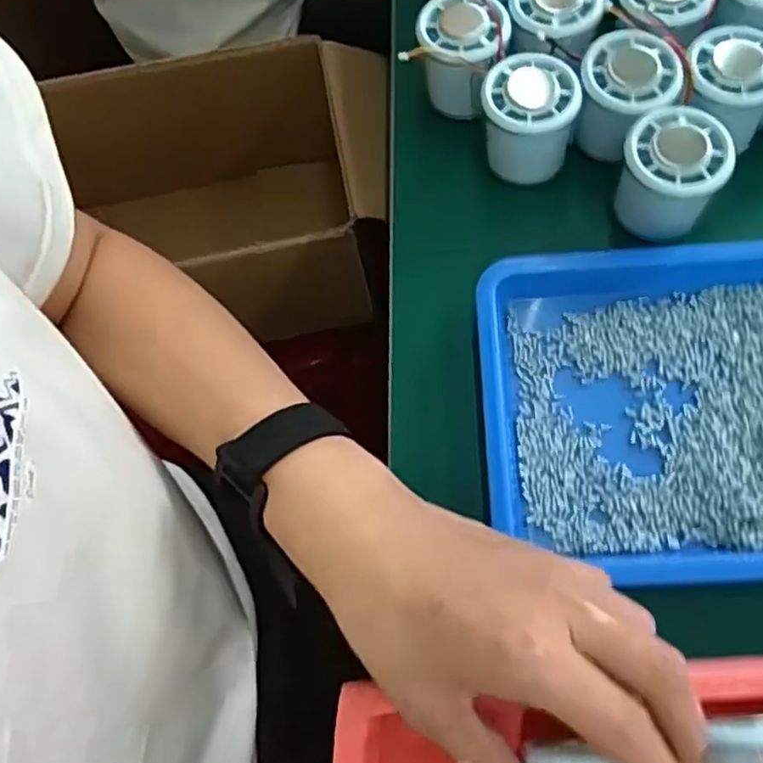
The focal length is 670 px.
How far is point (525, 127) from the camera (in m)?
0.380
